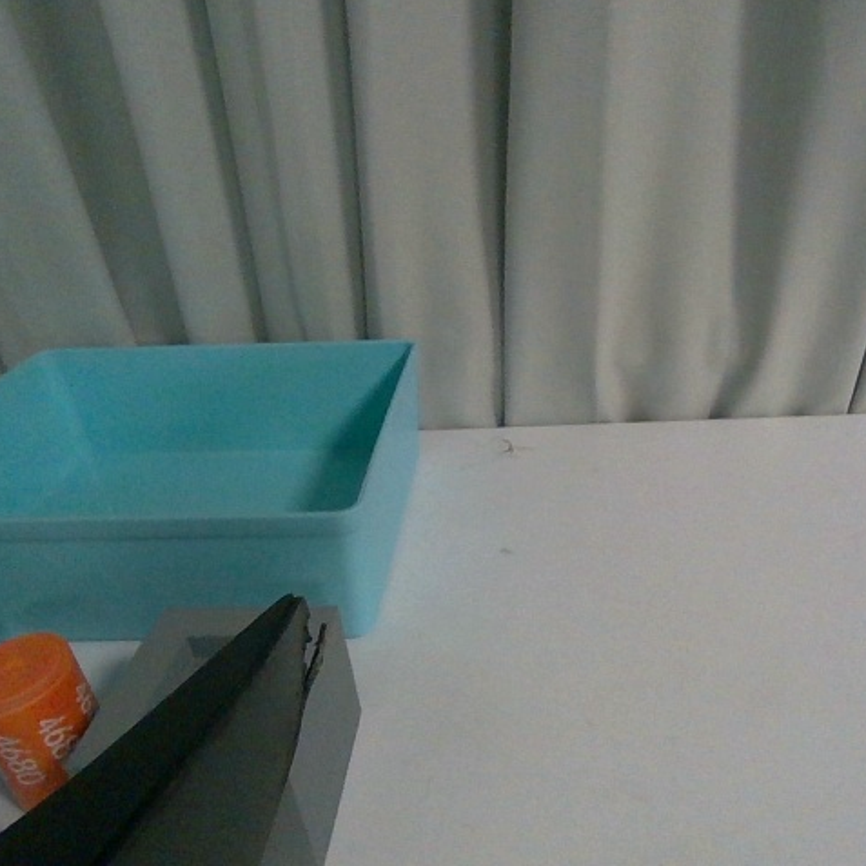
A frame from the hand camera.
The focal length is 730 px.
* **the orange cylinder left-right relation to gripper:** left
* **Tool tip up/down in camera frame to the orange cylinder:** down
* **the orange cylinder depth (inches):** 12.5
